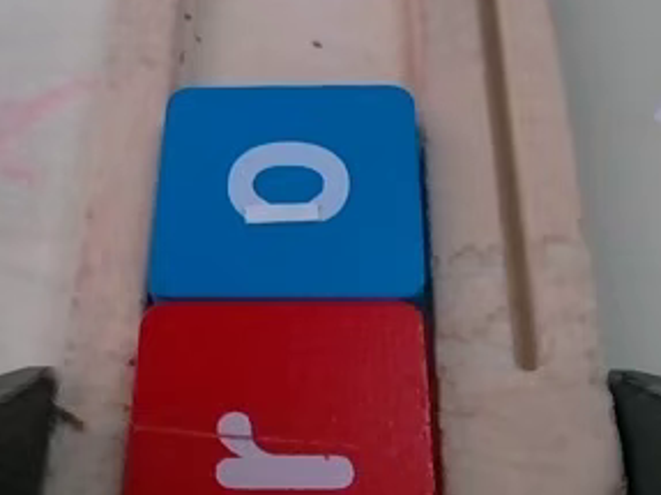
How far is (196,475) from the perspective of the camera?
9.0 cm

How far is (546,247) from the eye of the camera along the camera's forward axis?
112mm

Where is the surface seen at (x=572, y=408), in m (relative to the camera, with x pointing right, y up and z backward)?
(0.027, -0.018, -0.102)

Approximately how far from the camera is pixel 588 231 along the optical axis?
0.389ft

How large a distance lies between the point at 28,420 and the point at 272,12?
0.073m

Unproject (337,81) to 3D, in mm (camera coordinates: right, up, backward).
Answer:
(1, 23, -130)

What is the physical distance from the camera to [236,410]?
0.309ft

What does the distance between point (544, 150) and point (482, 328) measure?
2.7 centimetres

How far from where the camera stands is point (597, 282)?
0.115m

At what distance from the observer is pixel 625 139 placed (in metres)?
0.127

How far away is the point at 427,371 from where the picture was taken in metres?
0.099

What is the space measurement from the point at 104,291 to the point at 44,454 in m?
0.022

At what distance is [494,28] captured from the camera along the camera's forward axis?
0.134 m

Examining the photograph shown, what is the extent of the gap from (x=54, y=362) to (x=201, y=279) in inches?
0.85

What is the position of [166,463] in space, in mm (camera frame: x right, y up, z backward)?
(-17, -22, -91)

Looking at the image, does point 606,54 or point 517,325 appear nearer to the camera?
point 517,325

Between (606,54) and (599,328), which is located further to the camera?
(606,54)

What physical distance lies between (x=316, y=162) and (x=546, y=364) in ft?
0.118

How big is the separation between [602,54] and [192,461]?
3.34 inches

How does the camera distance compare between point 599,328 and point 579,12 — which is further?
point 579,12

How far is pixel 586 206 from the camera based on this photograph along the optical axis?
0.121 metres
